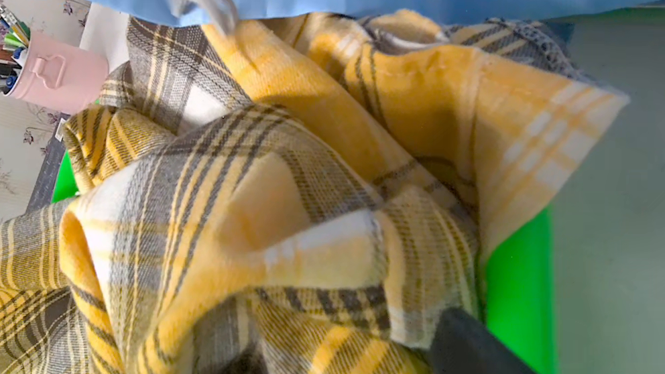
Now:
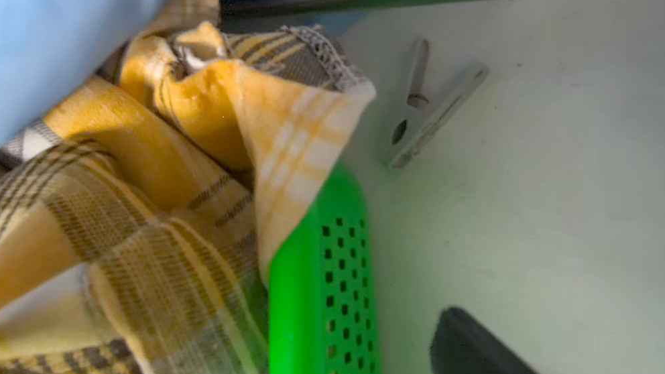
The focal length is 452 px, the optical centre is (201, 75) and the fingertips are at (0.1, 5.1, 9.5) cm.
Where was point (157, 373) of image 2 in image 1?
[408, 324]
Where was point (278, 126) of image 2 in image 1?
[532, 114]
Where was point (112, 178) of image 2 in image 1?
[323, 142]
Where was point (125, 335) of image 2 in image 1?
[391, 283]
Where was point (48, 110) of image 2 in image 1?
[242, 67]
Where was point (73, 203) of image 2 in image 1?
[301, 158]
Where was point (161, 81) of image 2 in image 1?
[357, 58]
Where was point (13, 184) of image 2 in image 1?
[217, 135]
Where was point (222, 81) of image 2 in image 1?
[445, 65]
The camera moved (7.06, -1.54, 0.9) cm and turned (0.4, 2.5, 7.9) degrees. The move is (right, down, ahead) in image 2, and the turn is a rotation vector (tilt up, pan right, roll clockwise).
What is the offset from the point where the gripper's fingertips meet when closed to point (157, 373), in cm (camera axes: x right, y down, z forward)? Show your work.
In image 1: (408, 324)
Lens distortion: small
Corrected for the turn = (408, 324) rotated by (-0.4, -2.5, -7.9) degrees = (417, 294)
Shift in x = 417 − 157 = 260 px
Pixels from centre = 417 − 201 = 216 px
Depth = (focal length × move right − pixels from centre × move ahead) ÷ shift = (452 × 7.06 − 216 × 0.9) ÷ 260 = (3191.12 − 194.4) ÷ 260 = 2996.72 ÷ 260 = 11.5 cm
Right of the camera ≈ -1.1 cm
Down from the camera ≈ 7.1 cm
Offset = (right, down, depth) − fingertips = (-1.1, 7.1, 11.5) − (0.1, 5.1, 9.5) = (-1.2, 2.0, 2.0) cm
Would the fingertips close on that exact spot? no
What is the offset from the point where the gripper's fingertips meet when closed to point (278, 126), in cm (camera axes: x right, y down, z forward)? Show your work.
In image 1: (532, 114)
Lens distortion: small
Corrected for the turn = (532, 114) rotated by (-0.4, -2.5, -7.9) degrees = (505, 73)
Shift in x = 505 − 278 = 227 px
Pixels from centre = 505 − 201 = 304 px
Depth = (focal length × move right − pixels from centre × move ahead) ÷ shift = (452 × 7.06 − 304 × 0.9) ÷ 227 = (3191.12 − 273.6) ÷ 227 = 2917.52 ÷ 227 = 12.9 cm
Right of the camera ≈ 2.2 cm
Down from the camera ≈ 1.3 cm
Offset = (right, down, depth) − fingertips = (2.2, 1.3, 12.9) − (0.1, 5.1, 9.5) = (2.1, -3.8, 3.4) cm
Would the fingertips close on that exact spot? no
